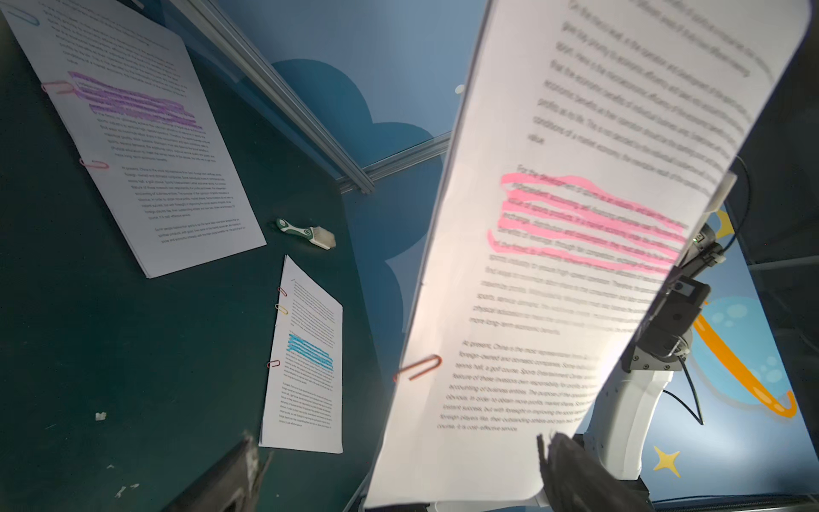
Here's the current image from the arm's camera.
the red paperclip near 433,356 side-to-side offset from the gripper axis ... 0.015 m to the right
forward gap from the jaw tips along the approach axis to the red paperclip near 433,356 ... 0.050 m
